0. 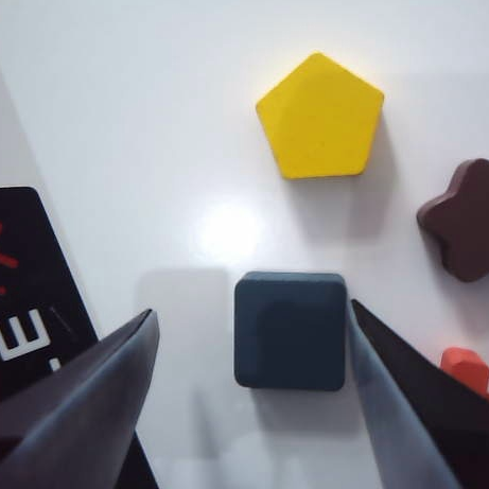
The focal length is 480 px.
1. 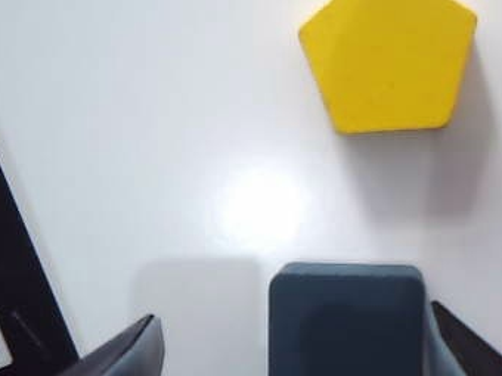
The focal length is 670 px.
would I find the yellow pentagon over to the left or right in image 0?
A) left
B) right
B)
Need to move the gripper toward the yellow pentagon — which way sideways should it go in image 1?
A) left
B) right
B)
